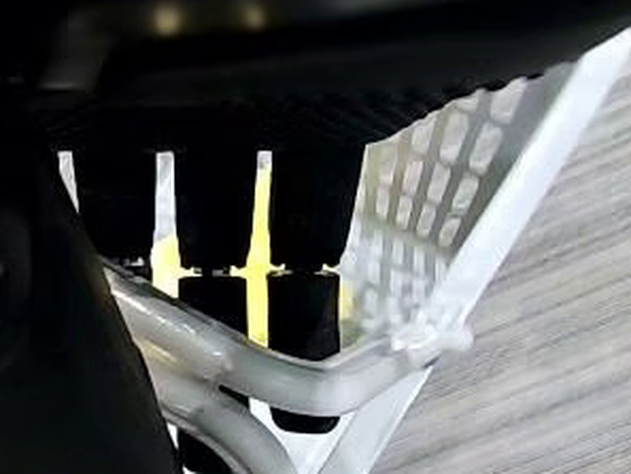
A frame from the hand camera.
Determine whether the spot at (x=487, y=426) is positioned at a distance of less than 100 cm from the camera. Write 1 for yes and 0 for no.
1

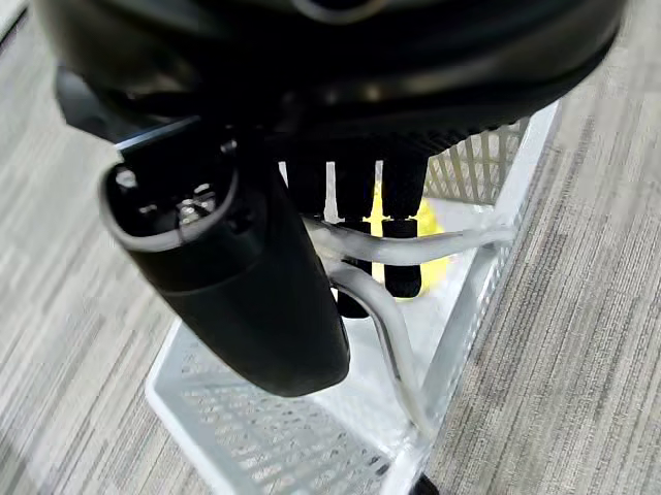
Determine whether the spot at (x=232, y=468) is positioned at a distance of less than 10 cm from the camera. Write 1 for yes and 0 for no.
0

